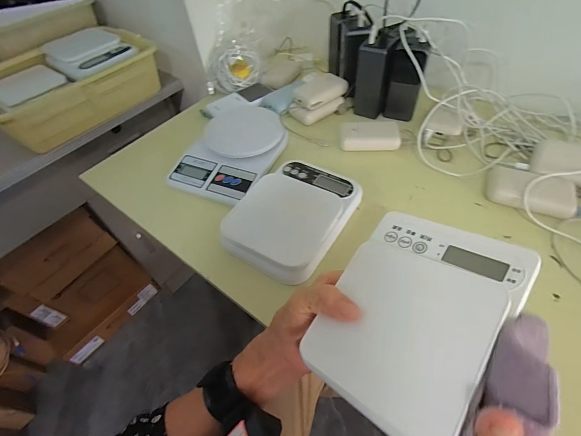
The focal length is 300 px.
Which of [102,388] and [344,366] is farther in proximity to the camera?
[102,388]

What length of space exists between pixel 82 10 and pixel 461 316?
1.002 m

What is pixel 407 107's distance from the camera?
558mm

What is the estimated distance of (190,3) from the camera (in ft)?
1.978

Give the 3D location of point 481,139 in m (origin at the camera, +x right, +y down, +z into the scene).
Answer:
(0.324, -0.133, 0.515)

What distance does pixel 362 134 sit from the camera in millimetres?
531

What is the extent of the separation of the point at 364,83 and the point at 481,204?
0.290m

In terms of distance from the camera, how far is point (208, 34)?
663 mm

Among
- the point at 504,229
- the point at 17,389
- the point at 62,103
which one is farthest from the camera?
the point at 17,389

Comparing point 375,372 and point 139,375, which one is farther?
point 139,375

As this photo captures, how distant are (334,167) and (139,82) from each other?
52.0 cm

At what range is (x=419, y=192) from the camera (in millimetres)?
468

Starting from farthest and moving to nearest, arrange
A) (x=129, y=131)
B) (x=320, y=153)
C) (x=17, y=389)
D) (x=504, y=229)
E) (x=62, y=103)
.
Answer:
(x=17, y=389) → (x=129, y=131) → (x=62, y=103) → (x=320, y=153) → (x=504, y=229)

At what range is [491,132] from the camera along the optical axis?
531 mm

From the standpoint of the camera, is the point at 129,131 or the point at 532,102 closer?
the point at 532,102

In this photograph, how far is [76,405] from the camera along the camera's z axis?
3.301 feet

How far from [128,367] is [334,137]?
1.098 meters

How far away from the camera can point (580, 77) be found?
1.843 ft

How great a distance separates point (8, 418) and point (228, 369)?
1142mm

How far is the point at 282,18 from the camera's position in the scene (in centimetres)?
72.7

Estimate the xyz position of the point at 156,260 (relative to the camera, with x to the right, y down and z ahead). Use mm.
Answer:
(-487, 153, 1103)

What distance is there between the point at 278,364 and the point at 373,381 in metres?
0.103

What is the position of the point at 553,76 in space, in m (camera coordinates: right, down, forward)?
(0.506, -0.271, 0.583)
